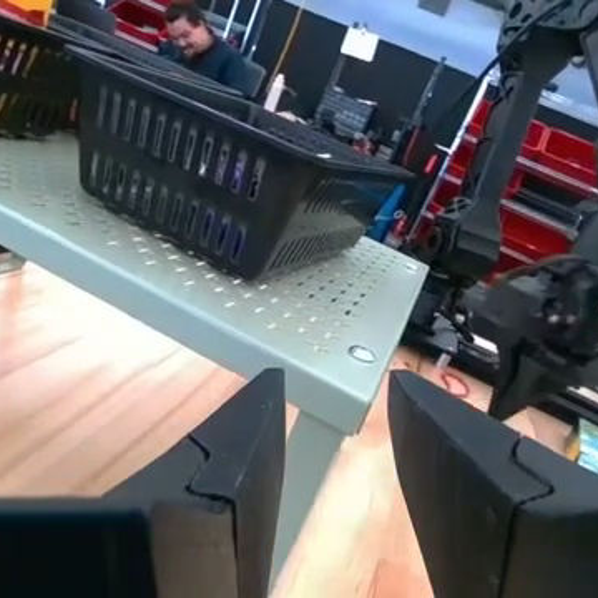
Please report the distance between the fingertips and the green perforated stand near (253,284). Measure in m. No need to be exact.
0.10 m.
